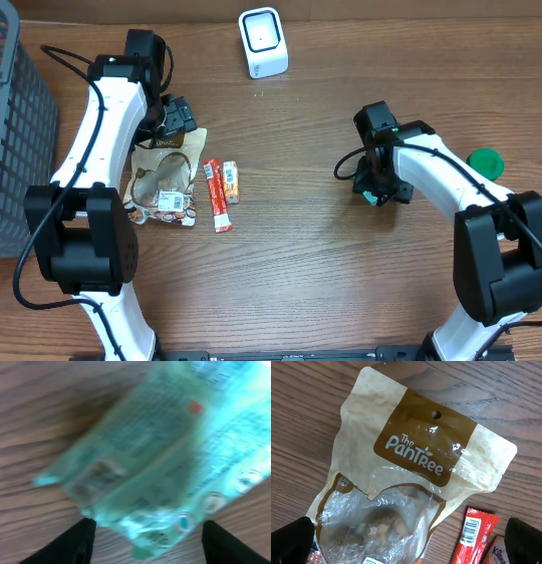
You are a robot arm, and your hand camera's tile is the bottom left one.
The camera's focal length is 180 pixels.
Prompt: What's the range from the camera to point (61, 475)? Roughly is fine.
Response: 11 centimeters.

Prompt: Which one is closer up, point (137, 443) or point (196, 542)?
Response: Point (137, 443).

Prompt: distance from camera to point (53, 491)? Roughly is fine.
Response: 11 centimeters.

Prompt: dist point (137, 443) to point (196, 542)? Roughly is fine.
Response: 9 centimeters.

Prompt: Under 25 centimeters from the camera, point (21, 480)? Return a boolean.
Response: True

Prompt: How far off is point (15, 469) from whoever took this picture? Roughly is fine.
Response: 11 centimeters.

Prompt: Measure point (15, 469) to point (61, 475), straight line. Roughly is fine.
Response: 3 centimeters.

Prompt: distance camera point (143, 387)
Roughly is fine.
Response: 9 centimeters.

